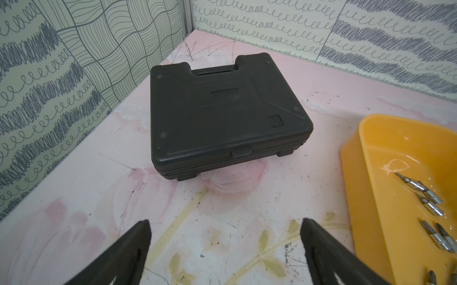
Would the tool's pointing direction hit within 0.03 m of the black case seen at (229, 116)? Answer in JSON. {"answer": true}
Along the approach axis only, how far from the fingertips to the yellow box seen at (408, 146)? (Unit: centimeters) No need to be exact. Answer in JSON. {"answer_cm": 17}
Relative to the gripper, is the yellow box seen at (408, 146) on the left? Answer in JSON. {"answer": false}
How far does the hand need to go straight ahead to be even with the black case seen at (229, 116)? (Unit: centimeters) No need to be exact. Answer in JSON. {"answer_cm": 16}
